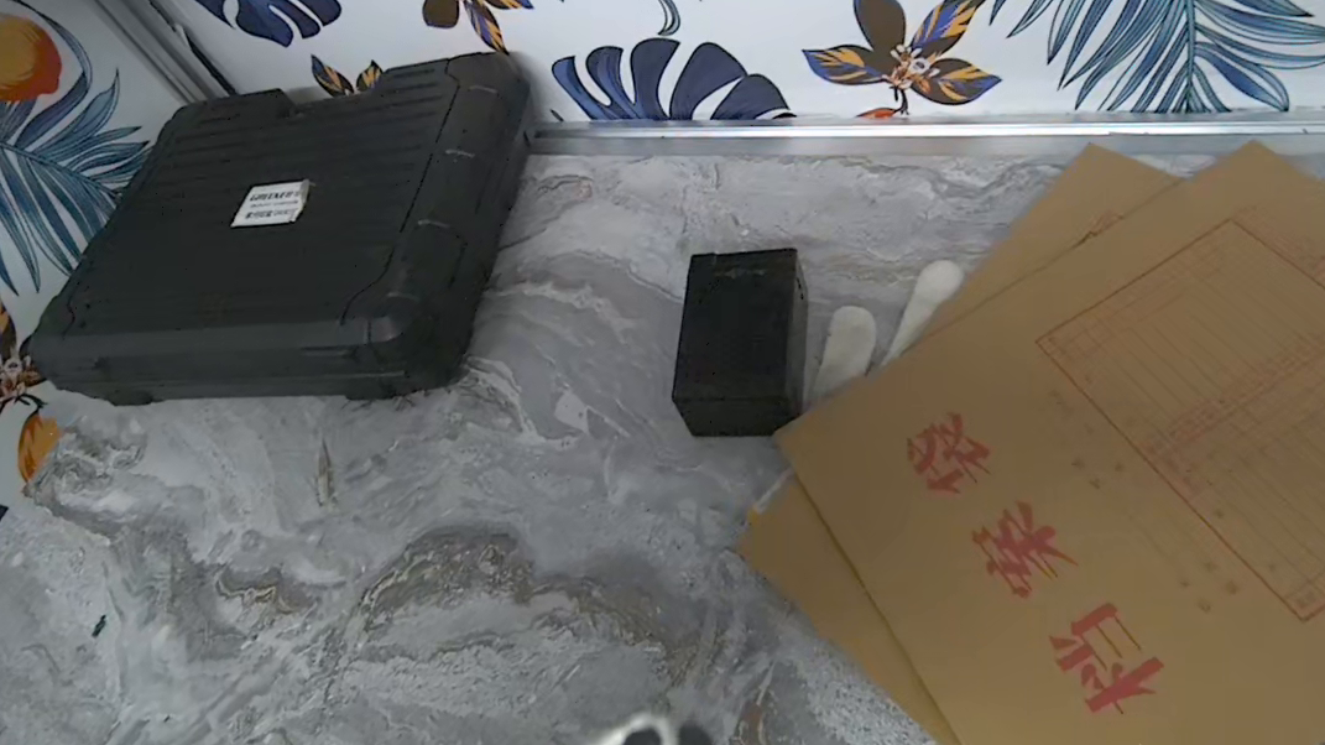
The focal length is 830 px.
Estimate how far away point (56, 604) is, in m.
0.60
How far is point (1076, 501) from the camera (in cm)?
42.8
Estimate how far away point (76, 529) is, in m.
0.64
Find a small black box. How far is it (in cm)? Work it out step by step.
Location: (740, 338)
Edge pixels: (739, 251), (739, 437)
Size in pixels = 437 - 251 = 186 px
Actual size ≈ 11.0 cm
Depth = focal length · actual size / size in pixels = 830 · 11.0 / 186 = 49.1 cm
